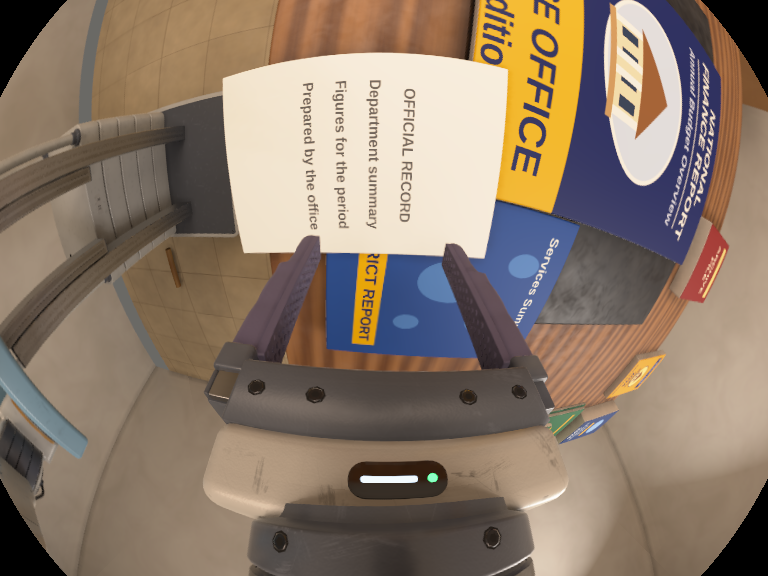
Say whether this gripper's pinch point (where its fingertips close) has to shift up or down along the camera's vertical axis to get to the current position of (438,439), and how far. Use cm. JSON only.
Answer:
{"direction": "down", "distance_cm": 5.8}

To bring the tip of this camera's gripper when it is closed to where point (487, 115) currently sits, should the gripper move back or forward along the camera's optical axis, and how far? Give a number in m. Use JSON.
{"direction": "forward", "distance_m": 0.036}

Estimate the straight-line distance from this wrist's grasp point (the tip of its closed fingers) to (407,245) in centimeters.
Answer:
12.5

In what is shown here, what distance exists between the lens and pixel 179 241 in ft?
3.53

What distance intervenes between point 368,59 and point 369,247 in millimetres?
204

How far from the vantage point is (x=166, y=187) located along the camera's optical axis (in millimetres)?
698

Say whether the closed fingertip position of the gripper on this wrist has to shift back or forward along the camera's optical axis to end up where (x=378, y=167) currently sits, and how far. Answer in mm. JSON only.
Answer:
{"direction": "forward", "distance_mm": 73}

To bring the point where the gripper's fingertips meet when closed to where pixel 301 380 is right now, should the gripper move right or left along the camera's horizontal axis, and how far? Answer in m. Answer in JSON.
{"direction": "left", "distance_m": 0.019}

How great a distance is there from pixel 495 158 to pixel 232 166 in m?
0.29

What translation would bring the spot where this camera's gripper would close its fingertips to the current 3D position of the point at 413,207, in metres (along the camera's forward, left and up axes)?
(0.095, -0.032, 0.060)

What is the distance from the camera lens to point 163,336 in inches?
58.30

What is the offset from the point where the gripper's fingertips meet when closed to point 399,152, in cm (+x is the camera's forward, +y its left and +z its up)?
(6.4, -1.6, 10.9)

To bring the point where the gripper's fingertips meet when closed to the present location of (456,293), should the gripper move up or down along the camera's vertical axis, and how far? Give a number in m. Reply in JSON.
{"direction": "down", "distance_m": 0.028}

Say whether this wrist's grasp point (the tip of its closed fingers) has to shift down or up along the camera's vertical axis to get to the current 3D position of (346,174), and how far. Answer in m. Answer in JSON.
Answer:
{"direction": "up", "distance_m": 0.091}

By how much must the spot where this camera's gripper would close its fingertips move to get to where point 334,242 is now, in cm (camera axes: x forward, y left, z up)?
(12.0, 5.5, 2.7)

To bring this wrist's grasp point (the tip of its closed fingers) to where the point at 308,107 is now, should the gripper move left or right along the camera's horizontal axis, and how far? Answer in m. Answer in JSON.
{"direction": "left", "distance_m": 0.073}

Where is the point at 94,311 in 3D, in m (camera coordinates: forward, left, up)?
(1.004, 2.091, -0.170)

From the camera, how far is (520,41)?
152 millimetres

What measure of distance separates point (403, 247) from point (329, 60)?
219 millimetres

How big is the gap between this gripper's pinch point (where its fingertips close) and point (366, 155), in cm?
12.7
